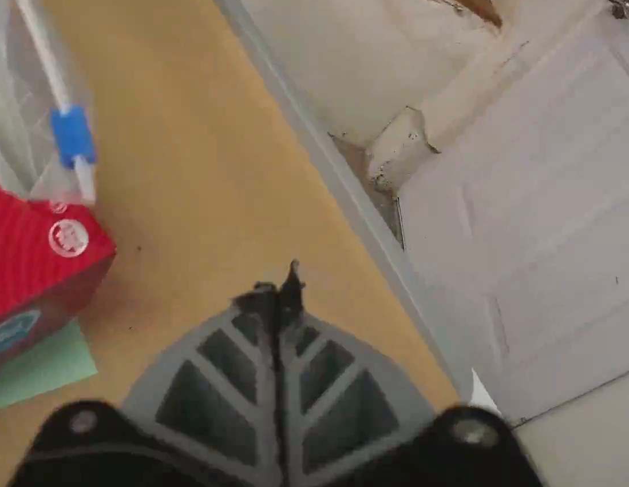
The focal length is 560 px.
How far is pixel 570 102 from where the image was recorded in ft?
4.13

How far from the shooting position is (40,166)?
16.4 cm

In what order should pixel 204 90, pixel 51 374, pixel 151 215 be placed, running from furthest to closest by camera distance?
pixel 204 90 → pixel 151 215 → pixel 51 374

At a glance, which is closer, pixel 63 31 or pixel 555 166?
pixel 63 31

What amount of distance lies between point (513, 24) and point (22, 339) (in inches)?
63.01

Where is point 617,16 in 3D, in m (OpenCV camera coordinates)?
(0.704, -0.506, 1.196)

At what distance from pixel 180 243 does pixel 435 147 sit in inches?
58.35

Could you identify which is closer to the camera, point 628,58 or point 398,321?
point 398,321

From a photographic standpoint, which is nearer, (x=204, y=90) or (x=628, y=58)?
(x=204, y=90)

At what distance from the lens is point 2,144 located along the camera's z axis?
0.17 metres

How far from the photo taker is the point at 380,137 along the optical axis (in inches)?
69.94

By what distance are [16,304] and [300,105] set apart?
261mm

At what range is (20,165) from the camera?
0.544ft

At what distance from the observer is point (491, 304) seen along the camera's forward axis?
50.01 inches

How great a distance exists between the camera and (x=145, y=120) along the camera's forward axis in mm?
292

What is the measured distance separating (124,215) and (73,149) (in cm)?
10.0

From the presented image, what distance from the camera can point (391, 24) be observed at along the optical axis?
146.6 cm

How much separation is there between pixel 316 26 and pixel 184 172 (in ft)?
4.26

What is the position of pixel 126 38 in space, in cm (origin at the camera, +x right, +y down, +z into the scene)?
(-11.3, -12.3, 31.6)

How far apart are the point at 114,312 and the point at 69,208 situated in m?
0.07

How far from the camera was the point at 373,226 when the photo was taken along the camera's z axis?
0.35 metres

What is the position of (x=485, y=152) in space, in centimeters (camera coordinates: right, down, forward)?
(45.4, -23.3, 146.4)

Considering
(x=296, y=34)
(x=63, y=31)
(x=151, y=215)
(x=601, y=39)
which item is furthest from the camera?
(x=296, y=34)
